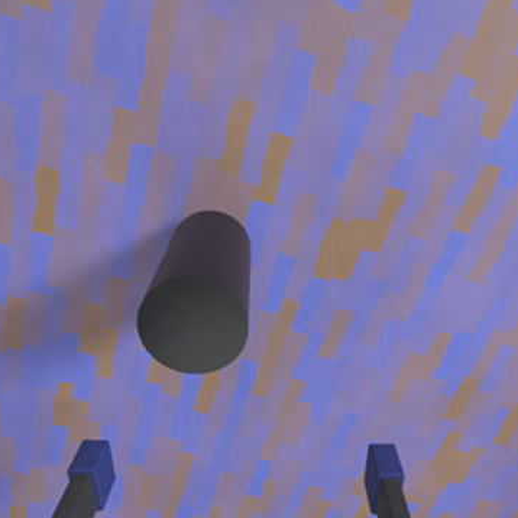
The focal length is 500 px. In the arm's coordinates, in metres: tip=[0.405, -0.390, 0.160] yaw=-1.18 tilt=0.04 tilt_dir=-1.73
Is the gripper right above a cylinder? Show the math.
Cylinder: pixel (198, 295)
Going straight down, the gripper lands at: (246, 297)
Offset right in the image ≈ -0.016 m
Offset up in the image ≈ 0.041 m
Image right, in the arm's axes = (cos(yaw), sin(yaw)) = (cos(-1.18), sin(-1.18)) = (0.381, -0.925)
Image up, in the arm's axes = (-sin(yaw), cos(yaw)) = (0.925, 0.381)
Move = offset right × image right + offset up × image up = -0.016 × (0.381, -0.925) + 0.041 × (0.925, 0.381) = (0.032, 0.030) m
Target = tip + move = (0.405, -0.390) + (0.032, 0.030) = (0.437, -0.360) m
Distance to move = √(0.032² + 0.030²) = 0.044 m
Lined up (within 0.02 m)? 0.044 ≥ 0.02, so no
